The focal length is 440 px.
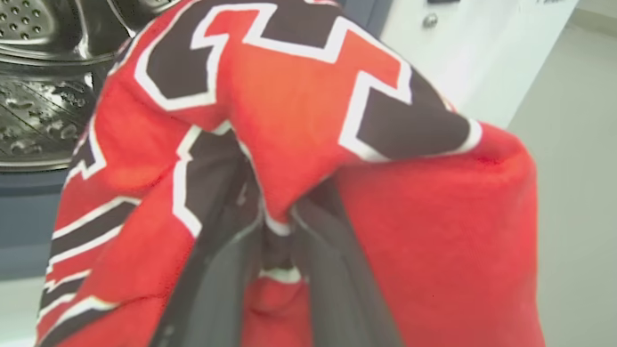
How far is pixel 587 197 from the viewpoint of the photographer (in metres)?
0.838

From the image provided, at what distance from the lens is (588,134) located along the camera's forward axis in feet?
3.201

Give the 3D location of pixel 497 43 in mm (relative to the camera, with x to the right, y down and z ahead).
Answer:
(116, -80, 268)

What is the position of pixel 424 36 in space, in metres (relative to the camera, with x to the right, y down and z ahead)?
(0.070, -0.083, 0.262)

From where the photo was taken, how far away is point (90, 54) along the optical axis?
55.6 centimetres

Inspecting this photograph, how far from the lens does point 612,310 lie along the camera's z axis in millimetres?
674

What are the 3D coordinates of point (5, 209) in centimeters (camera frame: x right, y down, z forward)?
(-18.2, 2.2, 25.7)

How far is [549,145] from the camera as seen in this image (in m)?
0.932

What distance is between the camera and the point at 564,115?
1014mm

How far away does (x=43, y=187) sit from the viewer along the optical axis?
287 mm

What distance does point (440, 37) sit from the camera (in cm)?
26.7

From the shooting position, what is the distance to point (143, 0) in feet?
1.786

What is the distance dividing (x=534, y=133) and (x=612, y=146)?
170mm
